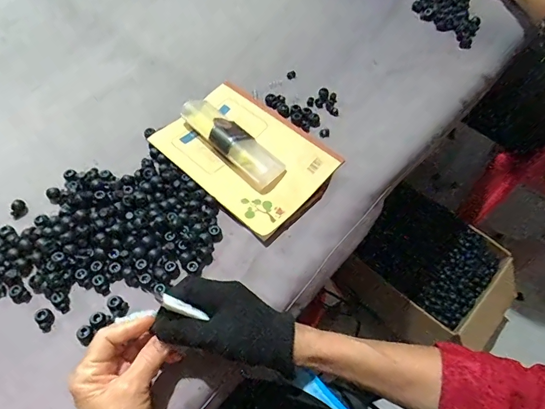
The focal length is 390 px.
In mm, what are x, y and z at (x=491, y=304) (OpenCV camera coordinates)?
(529, 244, 940)

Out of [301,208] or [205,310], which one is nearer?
[205,310]

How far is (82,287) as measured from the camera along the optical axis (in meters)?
0.400

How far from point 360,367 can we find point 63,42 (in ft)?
2.068

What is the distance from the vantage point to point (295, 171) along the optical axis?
18.74 inches

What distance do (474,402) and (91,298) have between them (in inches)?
14.55

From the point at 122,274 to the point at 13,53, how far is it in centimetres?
44.7

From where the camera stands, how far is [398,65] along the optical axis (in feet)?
2.007

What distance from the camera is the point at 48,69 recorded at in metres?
0.618

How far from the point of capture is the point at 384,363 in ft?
1.104

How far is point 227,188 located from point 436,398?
30.2cm

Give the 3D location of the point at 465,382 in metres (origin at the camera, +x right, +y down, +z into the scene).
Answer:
(0.163, 0.151, 0.325)

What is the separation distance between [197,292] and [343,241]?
18.9cm

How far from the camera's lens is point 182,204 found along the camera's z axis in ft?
1.480

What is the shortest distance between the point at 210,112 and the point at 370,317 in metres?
0.501

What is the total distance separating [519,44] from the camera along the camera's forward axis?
608 mm

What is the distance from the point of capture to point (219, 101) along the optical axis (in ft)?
1.785

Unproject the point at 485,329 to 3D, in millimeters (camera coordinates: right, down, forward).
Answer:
(529, 314, 965)

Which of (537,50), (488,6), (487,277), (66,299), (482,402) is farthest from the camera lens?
(487,277)

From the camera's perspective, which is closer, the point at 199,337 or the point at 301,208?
the point at 199,337

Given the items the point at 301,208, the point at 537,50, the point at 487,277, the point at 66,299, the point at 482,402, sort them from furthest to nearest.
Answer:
the point at 487,277 > the point at 537,50 > the point at 301,208 > the point at 66,299 > the point at 482,402

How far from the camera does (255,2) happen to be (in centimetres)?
76.0

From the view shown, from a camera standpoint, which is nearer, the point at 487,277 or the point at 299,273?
the point at 299,273
